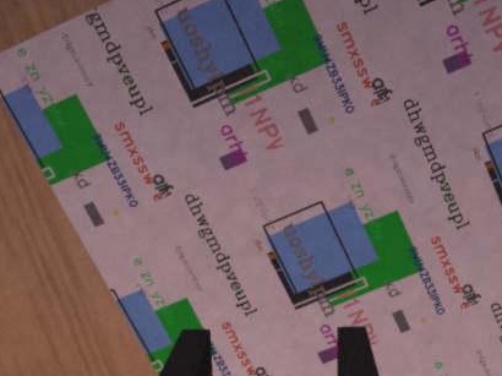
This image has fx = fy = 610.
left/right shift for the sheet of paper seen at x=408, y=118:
Right 4 centimetres.
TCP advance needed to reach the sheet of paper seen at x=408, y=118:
10 centimetres.
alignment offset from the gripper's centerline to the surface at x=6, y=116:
Left 11 centimetres, up 3 centimetres.
